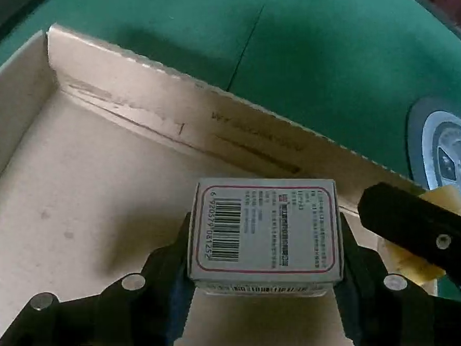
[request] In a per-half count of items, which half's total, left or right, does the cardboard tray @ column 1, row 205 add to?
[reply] left
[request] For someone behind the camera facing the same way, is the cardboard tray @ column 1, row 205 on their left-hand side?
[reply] yes
